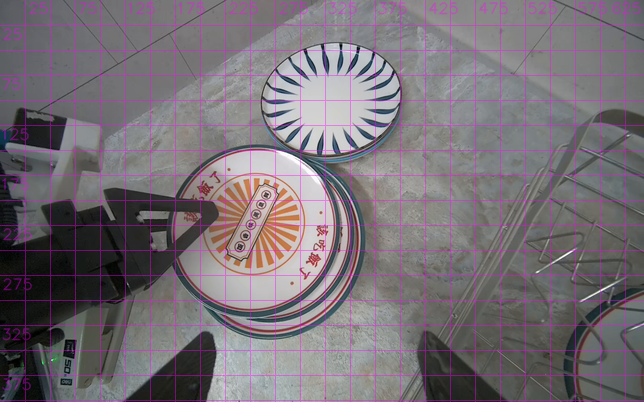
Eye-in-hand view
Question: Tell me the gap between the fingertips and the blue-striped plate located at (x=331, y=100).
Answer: It's 32.5 centimetres.

